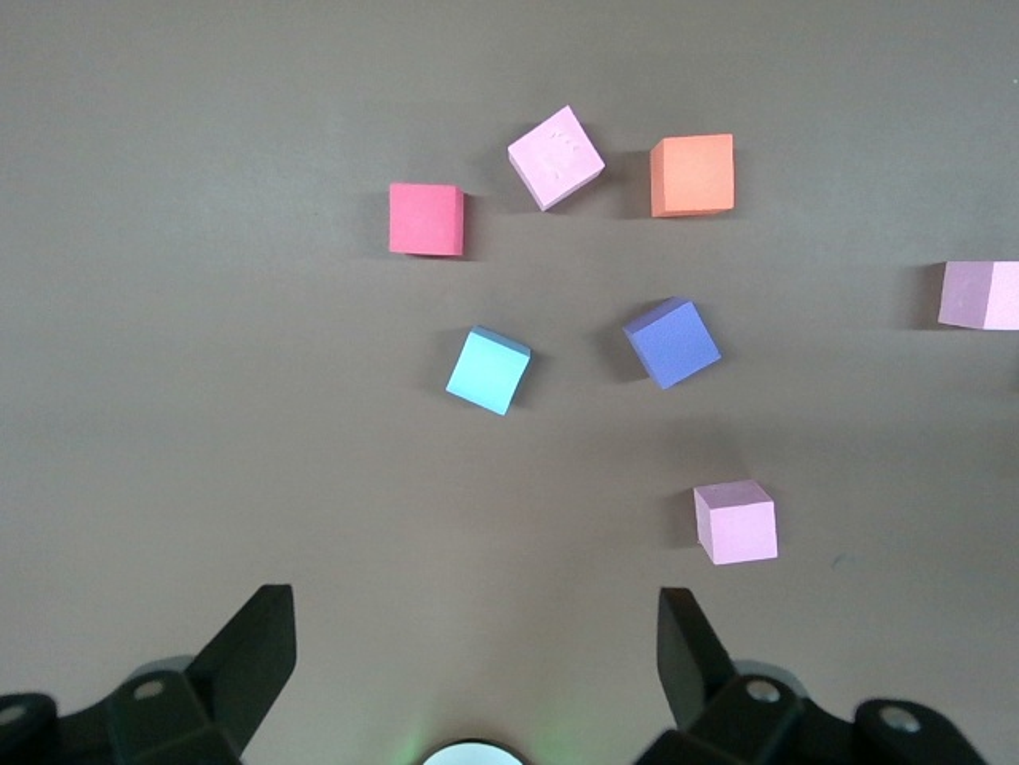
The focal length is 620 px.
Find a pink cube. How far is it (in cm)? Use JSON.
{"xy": [734, 510], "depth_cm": 59.1}
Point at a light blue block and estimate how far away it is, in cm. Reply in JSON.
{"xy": [489, 367], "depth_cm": 57.2}
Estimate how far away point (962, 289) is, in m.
0.573
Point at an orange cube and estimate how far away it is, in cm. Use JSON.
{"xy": [691, 166], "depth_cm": 53.1}
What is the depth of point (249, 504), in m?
0.666
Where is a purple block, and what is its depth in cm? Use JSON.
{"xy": [671, 338], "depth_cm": 56.0}
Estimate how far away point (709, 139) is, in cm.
52.6
